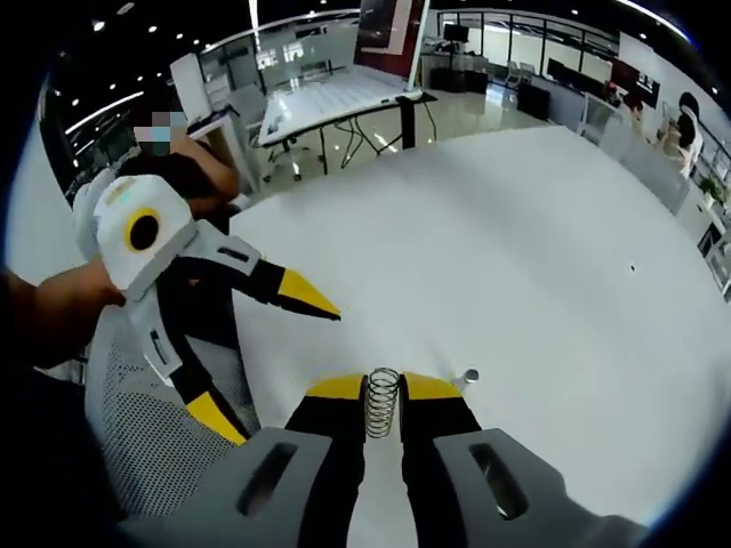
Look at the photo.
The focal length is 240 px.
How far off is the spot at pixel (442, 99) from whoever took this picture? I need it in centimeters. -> 352.3
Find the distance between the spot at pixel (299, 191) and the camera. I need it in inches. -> 17.0
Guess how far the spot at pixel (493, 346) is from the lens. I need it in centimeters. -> 22.4
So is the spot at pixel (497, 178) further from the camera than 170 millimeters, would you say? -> yes
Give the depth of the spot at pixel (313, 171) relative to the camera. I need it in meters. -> 2.026
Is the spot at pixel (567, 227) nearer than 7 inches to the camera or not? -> no
